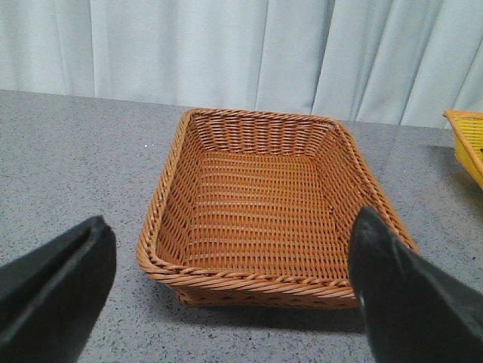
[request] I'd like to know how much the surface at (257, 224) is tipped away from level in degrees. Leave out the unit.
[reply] 1
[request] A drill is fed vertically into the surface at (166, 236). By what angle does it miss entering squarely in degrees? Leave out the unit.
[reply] 70
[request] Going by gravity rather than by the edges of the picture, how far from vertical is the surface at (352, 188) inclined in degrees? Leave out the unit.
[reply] 28
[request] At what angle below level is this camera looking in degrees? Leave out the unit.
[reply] 33
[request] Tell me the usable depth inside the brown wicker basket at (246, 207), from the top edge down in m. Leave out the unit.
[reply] 0.056
